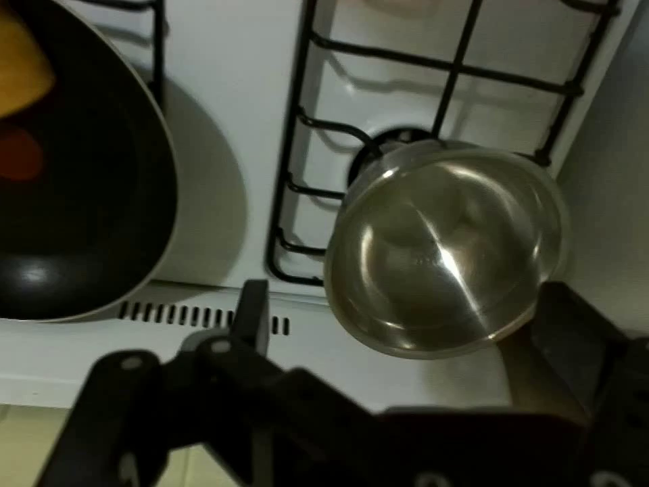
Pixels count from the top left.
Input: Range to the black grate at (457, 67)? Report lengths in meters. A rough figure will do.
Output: About 0.38 meters.
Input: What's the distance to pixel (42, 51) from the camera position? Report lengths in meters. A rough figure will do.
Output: It's 0.32 meters away.
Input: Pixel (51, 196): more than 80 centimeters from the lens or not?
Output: no
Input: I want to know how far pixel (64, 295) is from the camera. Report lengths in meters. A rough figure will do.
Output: That's 0.41 meters.
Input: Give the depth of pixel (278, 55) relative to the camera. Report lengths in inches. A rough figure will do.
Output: Around 15 inches.
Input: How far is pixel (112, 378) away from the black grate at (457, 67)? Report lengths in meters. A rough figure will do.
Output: Straight line: 0.36 meters.
